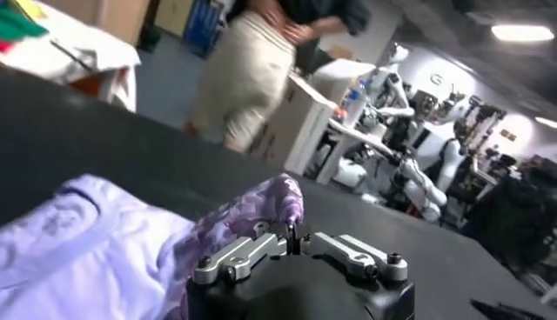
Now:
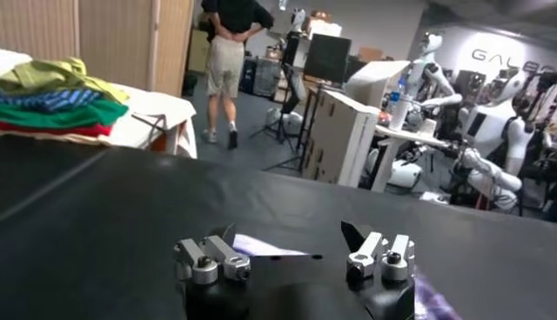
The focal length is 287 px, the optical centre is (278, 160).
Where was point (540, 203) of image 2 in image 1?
[457, 220]
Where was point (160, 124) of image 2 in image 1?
[87, 62]
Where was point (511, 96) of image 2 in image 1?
[454, 119]
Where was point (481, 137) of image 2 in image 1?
[422, 152]
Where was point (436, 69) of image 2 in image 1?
[397, 80]
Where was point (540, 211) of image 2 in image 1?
[457, 228]
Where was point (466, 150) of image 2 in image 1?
[408, 160]
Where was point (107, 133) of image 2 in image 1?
[3, 50]
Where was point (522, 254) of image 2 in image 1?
[434, 261]
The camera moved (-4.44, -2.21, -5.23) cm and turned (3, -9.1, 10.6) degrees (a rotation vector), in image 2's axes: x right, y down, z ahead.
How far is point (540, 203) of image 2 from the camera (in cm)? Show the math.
Match in image 1: (457, 220)
Lens distortion: small
Without the rotation = (457, 220) rotated by (-3, 9.1, -10.6) degrees = (541, 201)
Parallax in y = 201 - 203 = -2 px, too small to triangulate
Depth ≈ 348.7 cm
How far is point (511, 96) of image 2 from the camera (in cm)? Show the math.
Match in image 1: (454, 119)
Lens distortion: small
Without the rotation = (454, 119) rotated by (-3, 9.1, -10.6) degrees = (511, 91)
Parallax in y = 91 - 96 = -5 px, too small to triangulate
Depth ≈ 180.9 cm
